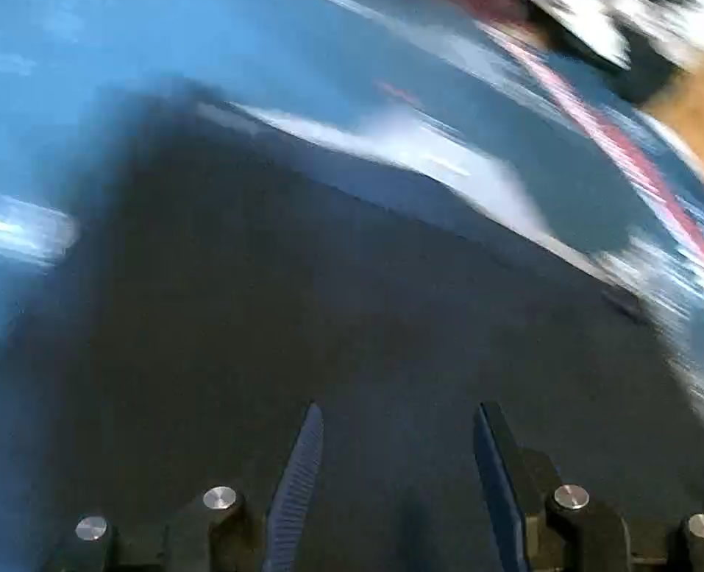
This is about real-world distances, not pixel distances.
Prompt: Tell me the distance between the spot at pixel <569, 187> and the spot at pixel <413, 160>. Tell me briefly.
Response: Somewhere around 28 cm.

Prompt: What's the z-distance of the spot at pixel <338, 558> from the camera? Tell me briefly.
Response: 14 cm or so.

Prompt: How far is the spot at pixel <413, 160> from me, looking through this camera? Tell me briefly.
Response: I'd say 34 cm.

